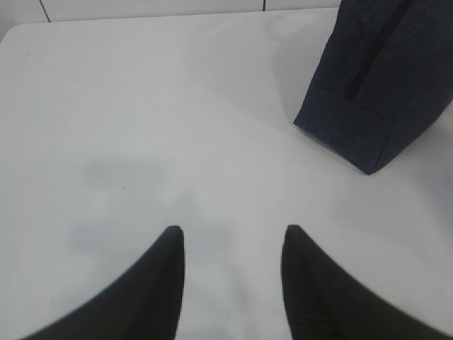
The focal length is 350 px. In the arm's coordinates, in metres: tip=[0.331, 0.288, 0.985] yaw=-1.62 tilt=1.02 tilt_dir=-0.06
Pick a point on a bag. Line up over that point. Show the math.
Bag: at (379, 85)
Spot straight below the gripper: below the picture
Offset right in the picture ≈ 0.158 m
Offset up in the picture ≈ 0.237 m
Picture right, in the arm's axes = (cos(yaw), sin(yaw)) = (cos(-1.62), sin(-1.62)) = (-0.049, -0.999)
Picture up, in the arm's axes = (-sin(yaw), cos(yaw)) = (0.999, -0.049)
Move = offset right × picture right + offset up × picture up = 0.158 × (-0.049, -0.999) + 0.237 × (0.999, -0.049) = (0.229, -0.169) m
Target = tip + move = (0.331, 0.288) + (0.229, -0.169) = (0.560, 0.119) m
Length of the move = √(0.229² + (-0.169)²) = 0.285 m
Already lined up (within 0.02 m)? 0.285 ≥ 0.02, so no
